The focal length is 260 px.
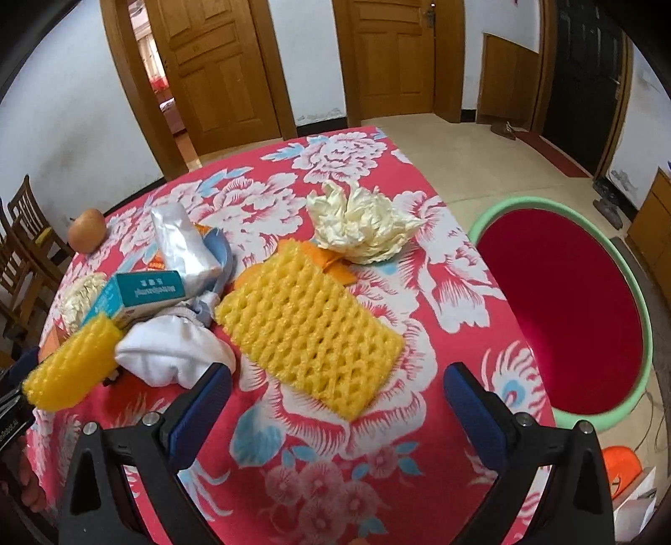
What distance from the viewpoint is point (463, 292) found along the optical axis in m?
0.150

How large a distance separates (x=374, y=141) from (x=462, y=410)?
0.311 meters

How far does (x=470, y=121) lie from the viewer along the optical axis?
1.630m

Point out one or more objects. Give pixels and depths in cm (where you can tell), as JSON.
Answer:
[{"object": "white cloth", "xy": [176, 356], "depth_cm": 10.3}, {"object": "flat yellow foam net", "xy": [310, 327]}, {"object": "silver bag", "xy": [180, 243], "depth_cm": 14.8}]

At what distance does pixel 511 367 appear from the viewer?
0.118 m

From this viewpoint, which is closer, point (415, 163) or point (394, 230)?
point (394, 230)

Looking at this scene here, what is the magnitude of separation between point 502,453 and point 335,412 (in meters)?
0.083

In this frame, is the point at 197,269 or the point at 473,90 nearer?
the point at 197,269

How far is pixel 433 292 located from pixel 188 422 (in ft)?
0.476

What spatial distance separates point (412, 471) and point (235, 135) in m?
2.150

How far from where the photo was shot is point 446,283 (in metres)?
0.156

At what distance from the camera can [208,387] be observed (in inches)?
3.41

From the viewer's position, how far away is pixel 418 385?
0.404ft

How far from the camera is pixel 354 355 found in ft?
0.393

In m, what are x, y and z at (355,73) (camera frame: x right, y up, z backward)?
(0.124, 1.399, -1.217)

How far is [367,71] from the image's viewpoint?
1363mm

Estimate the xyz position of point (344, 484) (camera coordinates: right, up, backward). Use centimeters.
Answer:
(0.4, -9.3, -9.9)

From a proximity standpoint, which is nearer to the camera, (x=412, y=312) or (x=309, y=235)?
(x=412, y=312)
